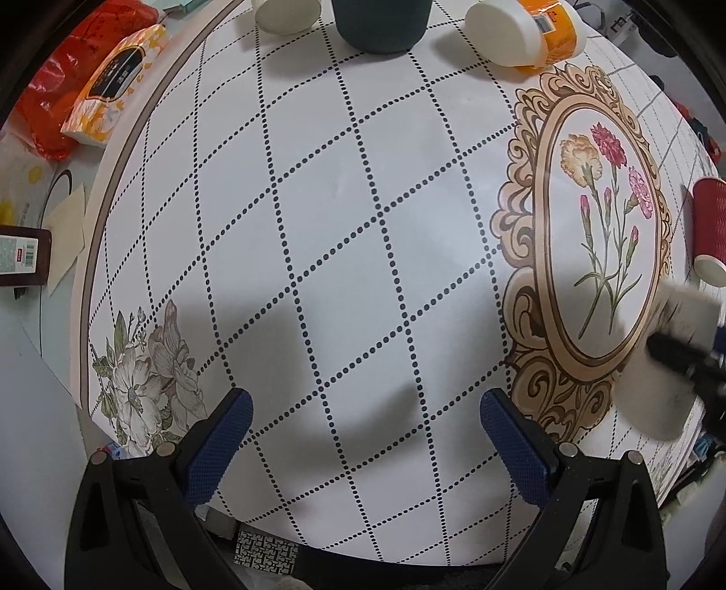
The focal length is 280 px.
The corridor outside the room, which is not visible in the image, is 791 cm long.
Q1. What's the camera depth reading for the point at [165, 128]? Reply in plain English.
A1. 0.149m or so.

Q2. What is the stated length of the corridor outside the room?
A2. 791 cm

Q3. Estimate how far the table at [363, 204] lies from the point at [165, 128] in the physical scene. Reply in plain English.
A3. Best guess: 0.186m.

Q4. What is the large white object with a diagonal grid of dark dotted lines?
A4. A table surface

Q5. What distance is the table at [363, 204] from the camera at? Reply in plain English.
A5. Roughly 0.150m from the viewpoint.

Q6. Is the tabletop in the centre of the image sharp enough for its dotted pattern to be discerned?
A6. Yes, the dotted pattern on the tabletop is clearly discernible.

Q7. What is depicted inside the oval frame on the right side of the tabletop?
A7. Flowers on long stems

